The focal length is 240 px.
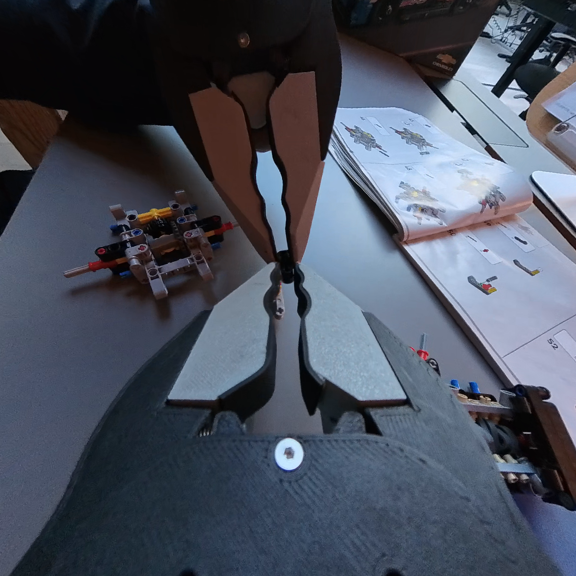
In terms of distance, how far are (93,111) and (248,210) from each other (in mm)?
250

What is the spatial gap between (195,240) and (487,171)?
0.357 meters

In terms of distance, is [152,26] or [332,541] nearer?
[332,541]

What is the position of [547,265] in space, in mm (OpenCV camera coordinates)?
(282, -24, 263)

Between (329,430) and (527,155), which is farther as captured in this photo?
(527,155)

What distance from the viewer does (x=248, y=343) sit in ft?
0.266

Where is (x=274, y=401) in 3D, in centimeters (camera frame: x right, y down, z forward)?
(-0.8, 7.3, 15.6)

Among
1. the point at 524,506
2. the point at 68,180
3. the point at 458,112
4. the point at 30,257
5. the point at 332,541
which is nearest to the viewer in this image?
the point at 332,541

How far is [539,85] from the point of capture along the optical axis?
157.9cm

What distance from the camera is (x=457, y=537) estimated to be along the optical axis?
4.0 cm

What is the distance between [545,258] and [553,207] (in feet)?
0.453

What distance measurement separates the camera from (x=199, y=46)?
0.369ft

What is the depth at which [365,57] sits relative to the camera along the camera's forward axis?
52.4 centimetres

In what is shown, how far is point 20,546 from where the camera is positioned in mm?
109

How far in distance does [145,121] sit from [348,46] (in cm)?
54.4

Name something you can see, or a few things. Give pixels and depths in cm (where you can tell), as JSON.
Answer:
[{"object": "dark cardboard box", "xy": [421, 40], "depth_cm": 53.2}, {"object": "dark sleeve", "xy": [78, 53], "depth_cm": 20.6}, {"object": "black beam", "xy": [286, 268]}]

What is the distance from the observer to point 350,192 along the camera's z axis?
280 mm

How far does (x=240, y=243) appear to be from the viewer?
21.7 centimetres
